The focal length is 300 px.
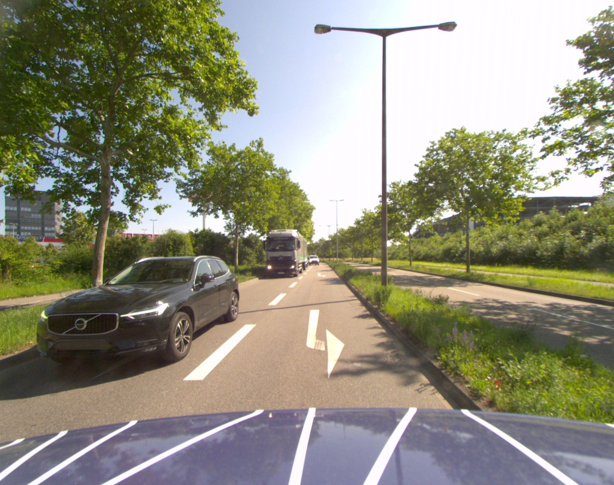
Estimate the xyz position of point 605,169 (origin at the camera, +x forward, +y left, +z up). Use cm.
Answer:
(1146, -1148, 277)

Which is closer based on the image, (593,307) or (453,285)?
(593,307)

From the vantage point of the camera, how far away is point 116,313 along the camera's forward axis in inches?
159

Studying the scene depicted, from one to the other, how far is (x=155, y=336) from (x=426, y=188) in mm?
21652

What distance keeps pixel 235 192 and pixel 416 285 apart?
13.9 metres

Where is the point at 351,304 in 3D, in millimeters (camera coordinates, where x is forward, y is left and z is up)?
(10103, -1529, -2146)

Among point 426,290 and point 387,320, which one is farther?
point 426,290

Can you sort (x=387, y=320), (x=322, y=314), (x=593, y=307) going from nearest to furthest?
1. (x=387, y=320)
2. (x=322, y=314)
3. (x=593, y=307)

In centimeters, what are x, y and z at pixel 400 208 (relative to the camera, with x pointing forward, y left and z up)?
(3644, -1136, 404)

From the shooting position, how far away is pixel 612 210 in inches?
1076

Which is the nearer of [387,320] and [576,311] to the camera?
[387,320]

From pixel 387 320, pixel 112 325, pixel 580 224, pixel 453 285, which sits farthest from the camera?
pixel 580 224

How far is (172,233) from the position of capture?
1069 inches

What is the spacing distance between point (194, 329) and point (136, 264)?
70.4ft

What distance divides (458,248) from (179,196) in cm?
4547

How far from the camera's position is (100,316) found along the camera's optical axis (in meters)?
3.85

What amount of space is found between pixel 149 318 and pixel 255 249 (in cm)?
5705

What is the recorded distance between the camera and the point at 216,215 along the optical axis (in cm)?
2523

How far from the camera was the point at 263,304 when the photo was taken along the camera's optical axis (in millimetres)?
10965

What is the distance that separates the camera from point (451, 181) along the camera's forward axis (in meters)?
21.4

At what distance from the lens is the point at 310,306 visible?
32.3 ft

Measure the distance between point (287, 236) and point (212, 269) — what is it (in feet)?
55.1

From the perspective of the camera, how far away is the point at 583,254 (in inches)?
958
